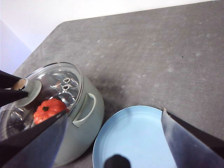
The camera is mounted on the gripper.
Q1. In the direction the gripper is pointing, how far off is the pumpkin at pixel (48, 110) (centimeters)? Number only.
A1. 22.2

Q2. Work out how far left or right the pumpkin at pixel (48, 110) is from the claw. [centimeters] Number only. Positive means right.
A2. -16.1

